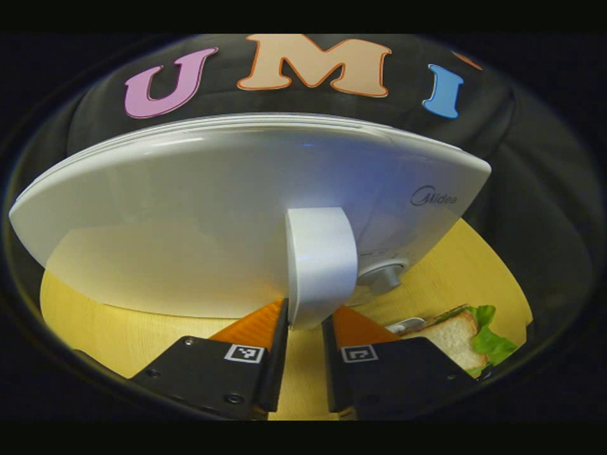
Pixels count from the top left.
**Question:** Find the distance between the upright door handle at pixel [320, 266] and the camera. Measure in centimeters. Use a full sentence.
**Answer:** The distance from the camera to the upright door handle at pixel [320, 266] is 6.9 centimeters.

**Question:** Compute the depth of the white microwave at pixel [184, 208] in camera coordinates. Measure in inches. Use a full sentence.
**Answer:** The white microwave at pixel [184, 208] appears at a camera distance of 2.9 inches.

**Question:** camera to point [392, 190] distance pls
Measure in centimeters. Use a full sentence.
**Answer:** From the viewpoint of this photo, point [392, 190] is 8.2 centimeters away.

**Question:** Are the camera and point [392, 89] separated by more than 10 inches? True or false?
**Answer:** True

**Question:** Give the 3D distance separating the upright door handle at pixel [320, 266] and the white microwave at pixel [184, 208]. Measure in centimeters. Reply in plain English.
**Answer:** Straight-line distance, the upright door handle at pixel [320, 266] to the white microwave at pixel [184, 208]: 6.2 centimeters.

